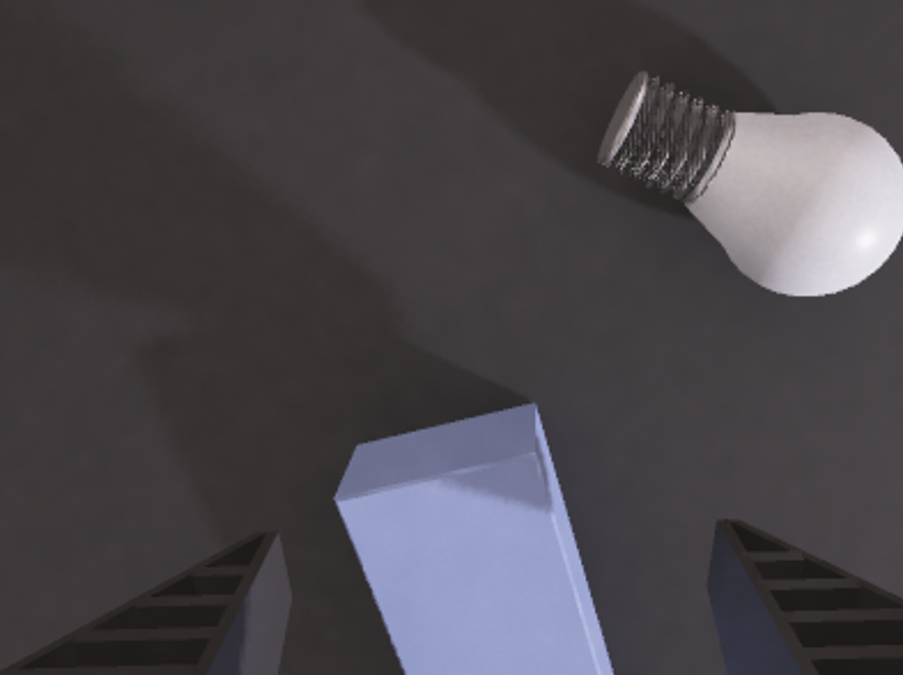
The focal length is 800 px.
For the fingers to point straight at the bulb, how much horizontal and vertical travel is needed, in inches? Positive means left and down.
[-1, -2]
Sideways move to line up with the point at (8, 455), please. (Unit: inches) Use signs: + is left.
+4
